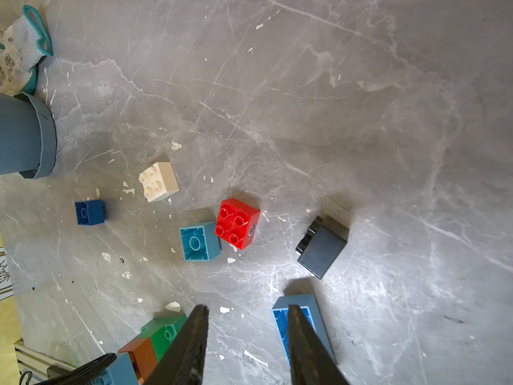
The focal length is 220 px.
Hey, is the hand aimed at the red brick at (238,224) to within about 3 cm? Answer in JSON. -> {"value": true}
